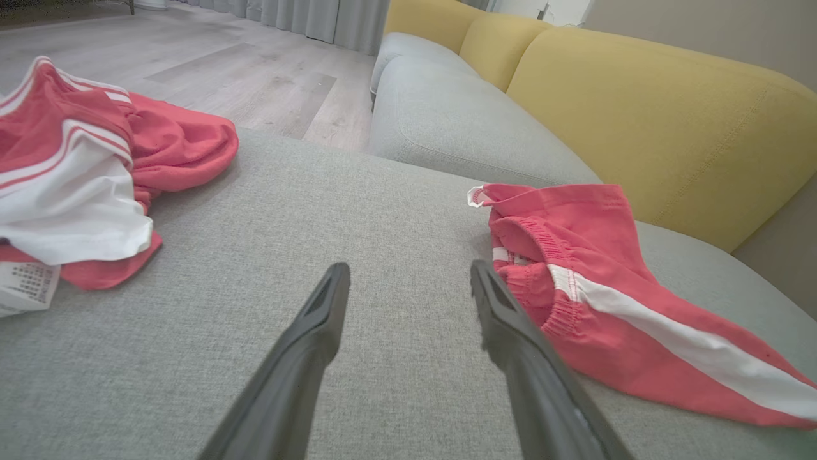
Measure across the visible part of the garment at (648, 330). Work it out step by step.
Real span ≈ 25.4 cm
Endpoints: (502, 184), (737, 420)
Apparent span = √((737 − 502)² + (420 − 184)²) = 333 px
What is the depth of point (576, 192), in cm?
26.1
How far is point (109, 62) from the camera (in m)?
1.35
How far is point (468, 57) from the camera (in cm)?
223.5
